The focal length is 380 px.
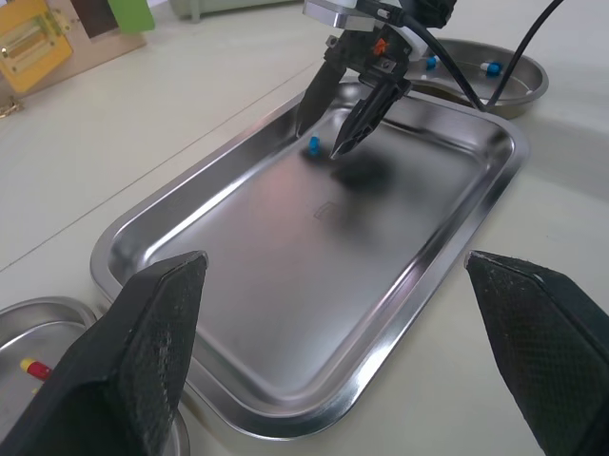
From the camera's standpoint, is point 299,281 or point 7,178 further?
point 7,178

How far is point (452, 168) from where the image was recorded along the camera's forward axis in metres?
0.311

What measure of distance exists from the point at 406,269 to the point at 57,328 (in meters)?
0.229

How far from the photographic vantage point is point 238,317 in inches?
9.29

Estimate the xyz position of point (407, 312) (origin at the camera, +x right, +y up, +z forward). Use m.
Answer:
(0.054, -0.045, 0.202)

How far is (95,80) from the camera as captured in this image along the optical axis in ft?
1.620

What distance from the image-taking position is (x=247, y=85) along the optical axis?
44.1 centimetres

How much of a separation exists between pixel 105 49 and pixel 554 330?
2.029ft

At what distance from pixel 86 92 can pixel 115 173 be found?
19.7cm

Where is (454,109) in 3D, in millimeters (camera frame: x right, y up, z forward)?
(128, 104, 325)

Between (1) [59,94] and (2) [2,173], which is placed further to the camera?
(1) [59,94]

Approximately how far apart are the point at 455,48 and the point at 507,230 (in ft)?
0.873

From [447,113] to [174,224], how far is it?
25.0 cm

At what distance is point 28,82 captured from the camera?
0.439 metres

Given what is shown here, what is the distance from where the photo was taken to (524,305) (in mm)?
76

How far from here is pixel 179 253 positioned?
0.905 ft

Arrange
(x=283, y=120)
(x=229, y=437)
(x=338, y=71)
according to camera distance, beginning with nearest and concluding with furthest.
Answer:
(x=229, y=437), (x=338, y=71), (x=283, y=120)

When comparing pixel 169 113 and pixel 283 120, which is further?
pixel 169 113

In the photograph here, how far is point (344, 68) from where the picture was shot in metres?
0.310

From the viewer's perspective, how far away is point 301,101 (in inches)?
13.38

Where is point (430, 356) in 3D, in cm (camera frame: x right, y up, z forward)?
(6.8, -7.1, 20.8)

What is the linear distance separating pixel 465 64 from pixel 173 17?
0.483 meters

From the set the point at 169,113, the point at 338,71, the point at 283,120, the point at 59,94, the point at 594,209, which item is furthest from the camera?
the point at 59,94
